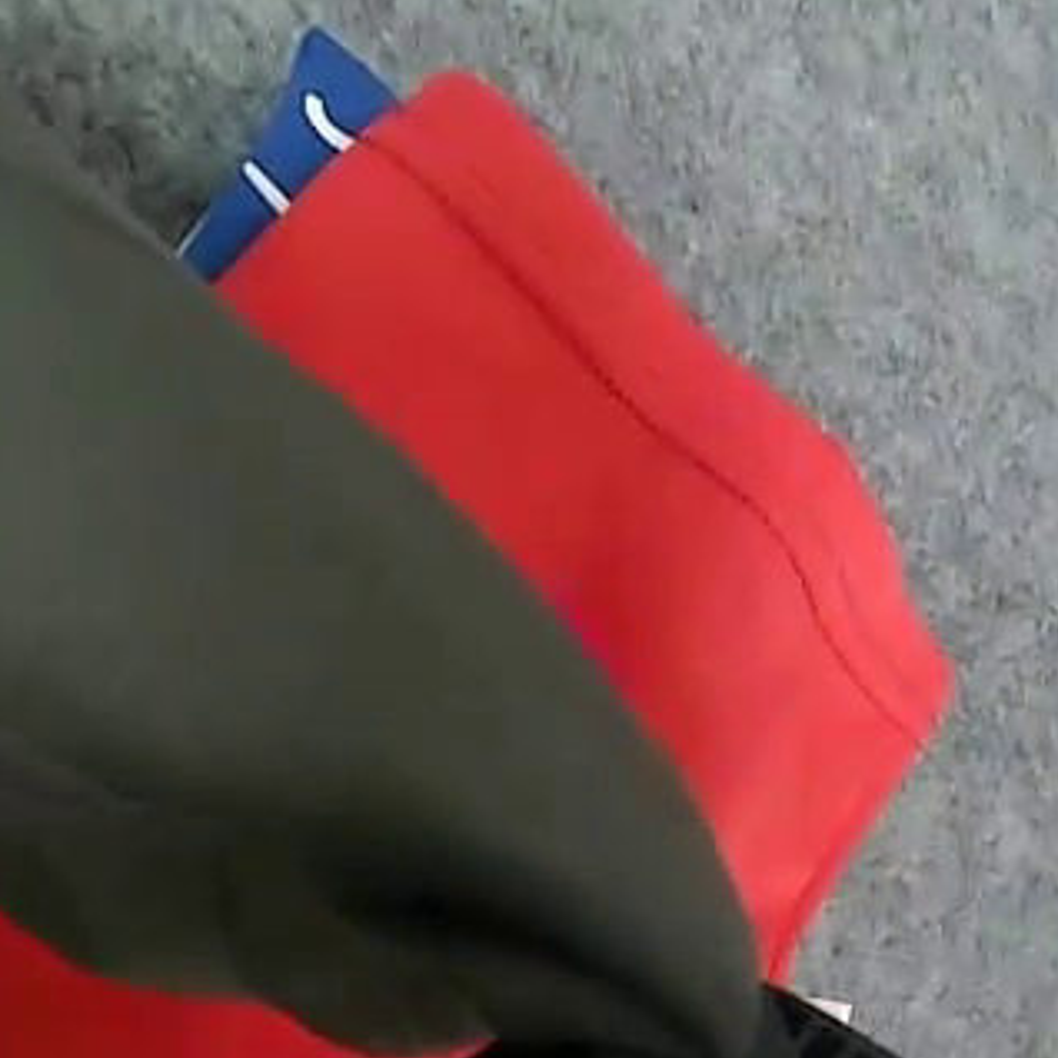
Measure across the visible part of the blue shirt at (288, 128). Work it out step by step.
Physical size ≈ 3.4 cm
Edges: (203, 214), (358, 58)
Apparent size = √((358 - 203)² + (214 - 58)²) = 220 px
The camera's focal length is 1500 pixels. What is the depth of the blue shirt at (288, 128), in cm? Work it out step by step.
Distance = focal length · physical size / apparent size = 1500 · 3.4 / 220 = 23.2 cm
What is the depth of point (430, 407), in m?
0.22
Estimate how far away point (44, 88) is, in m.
0.21
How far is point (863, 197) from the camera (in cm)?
31.5
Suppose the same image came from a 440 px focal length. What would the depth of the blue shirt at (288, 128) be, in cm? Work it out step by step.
Distance = focal length · physical size / apparent size = 440 · 3.4 / 220 = 6.8 cm
